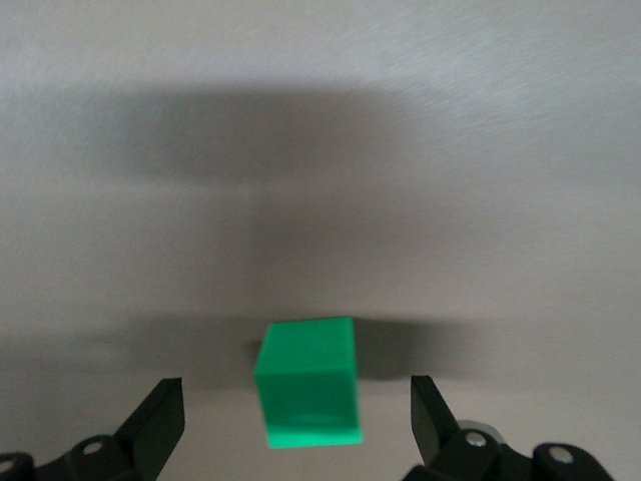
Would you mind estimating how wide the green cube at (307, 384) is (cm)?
~3.6 centimetres

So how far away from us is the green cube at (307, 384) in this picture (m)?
~0.136 metres

